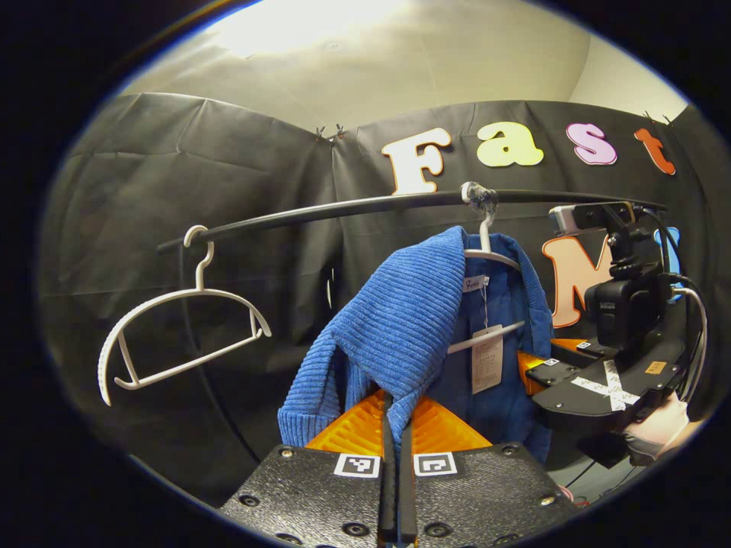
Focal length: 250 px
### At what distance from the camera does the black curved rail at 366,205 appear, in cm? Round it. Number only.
24

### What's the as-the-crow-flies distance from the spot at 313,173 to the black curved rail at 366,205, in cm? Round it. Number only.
76

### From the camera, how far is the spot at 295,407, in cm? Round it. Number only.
11

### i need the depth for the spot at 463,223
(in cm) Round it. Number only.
69

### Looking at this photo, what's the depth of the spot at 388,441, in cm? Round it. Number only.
8

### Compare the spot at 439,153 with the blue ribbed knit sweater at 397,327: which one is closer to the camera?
blue ribbed knit sweater at 397,327

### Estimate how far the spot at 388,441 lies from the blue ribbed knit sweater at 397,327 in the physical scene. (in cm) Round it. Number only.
6

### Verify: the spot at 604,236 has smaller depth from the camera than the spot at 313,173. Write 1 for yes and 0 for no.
1

